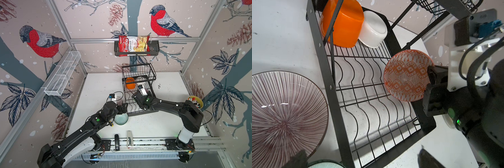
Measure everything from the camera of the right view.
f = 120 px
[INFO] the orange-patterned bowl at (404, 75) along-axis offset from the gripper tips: 9 inches.
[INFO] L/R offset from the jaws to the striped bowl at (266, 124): Left by 5 inches.
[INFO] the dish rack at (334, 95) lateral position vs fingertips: Left by 2 inches.
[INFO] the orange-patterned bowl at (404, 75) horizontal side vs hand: Right.
